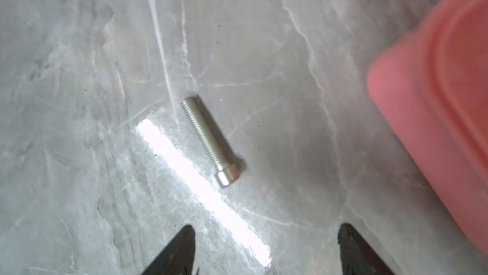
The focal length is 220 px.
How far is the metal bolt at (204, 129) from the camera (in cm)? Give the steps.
Actual size ≈ 6.3 cm
Edges: (188, 97), (231, 183)
Apparent size = √((231 − 188)² + (183 − 97)²) = 96 px
Depth = focal length × actual size ÷ apparent size = 220 × 6.3 ÷ 96 = 14.4 cm
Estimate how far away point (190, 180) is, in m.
0.155
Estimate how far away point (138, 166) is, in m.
0.157
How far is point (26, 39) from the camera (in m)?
0.157
